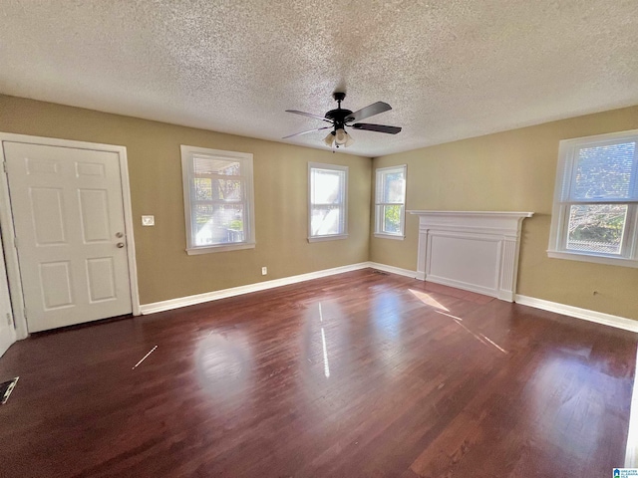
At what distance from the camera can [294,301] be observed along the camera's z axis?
3932 mm

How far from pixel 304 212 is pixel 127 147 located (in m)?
2.76

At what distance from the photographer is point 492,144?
13.2ft

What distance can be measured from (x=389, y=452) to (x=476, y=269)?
3.58 meters

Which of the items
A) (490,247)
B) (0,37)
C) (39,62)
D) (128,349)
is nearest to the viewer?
(0,37)

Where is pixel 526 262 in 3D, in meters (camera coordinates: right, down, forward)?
(2.97, 0.33, 3.78)

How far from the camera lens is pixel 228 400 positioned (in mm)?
1920

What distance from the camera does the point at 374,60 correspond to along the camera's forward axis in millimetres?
2018

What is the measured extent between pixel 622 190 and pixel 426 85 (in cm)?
268

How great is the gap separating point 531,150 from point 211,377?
15.4 feet

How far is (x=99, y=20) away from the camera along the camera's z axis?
159cm

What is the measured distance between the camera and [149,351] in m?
2.58

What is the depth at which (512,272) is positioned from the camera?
12.7ft

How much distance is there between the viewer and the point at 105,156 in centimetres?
311

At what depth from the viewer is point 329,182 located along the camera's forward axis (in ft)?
17.4

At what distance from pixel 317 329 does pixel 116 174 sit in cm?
303

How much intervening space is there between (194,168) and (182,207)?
0.57 metres

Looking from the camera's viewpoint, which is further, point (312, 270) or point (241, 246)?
point (312, 270)

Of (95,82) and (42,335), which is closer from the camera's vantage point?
(95,82)

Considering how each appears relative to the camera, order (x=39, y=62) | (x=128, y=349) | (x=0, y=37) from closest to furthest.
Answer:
1. (x=0, y=37)
2. (x=39, y=62)
3. (x=128, y=349)

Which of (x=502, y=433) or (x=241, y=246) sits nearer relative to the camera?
(x=502, y=433)

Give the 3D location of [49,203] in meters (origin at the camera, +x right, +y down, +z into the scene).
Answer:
(-2.91, -0.38, 2.86)

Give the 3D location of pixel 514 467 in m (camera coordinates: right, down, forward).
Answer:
(1.06, 1.23, 1.43)
